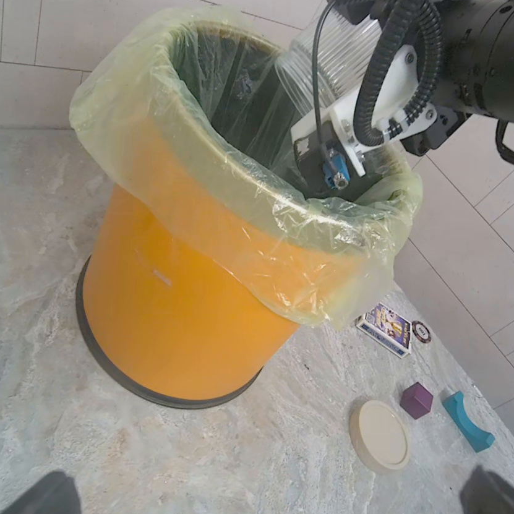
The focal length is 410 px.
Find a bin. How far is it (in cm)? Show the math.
Position in the image: (223, 262)
Endpoints: (70, 107), (327, 321)
Size in the image = √((327 - 70)² + (321 - 107)²) = 334 px
Physical size ≈ 24.9 cm
Depth = focal length × physical size / size in the image = 410 × 24.9 / 334 = 30.6 cm
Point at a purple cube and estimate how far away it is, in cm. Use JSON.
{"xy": [417, 398], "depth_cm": 56.0}
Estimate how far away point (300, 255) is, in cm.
26.9
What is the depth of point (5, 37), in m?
0.464
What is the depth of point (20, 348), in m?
0.373
